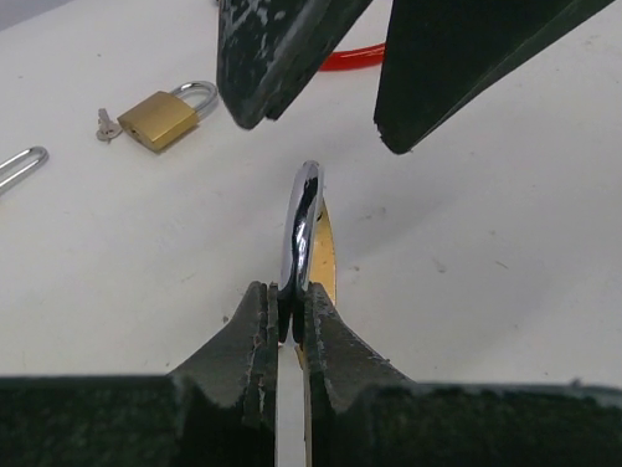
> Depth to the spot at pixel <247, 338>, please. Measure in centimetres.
9.6cm
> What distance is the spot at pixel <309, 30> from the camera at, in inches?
3.2in
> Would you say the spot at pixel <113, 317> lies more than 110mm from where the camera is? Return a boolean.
true
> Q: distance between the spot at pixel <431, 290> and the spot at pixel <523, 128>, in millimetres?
135mm
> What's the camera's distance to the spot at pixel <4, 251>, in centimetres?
29.9cm
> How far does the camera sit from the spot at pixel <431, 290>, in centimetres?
24.4cm
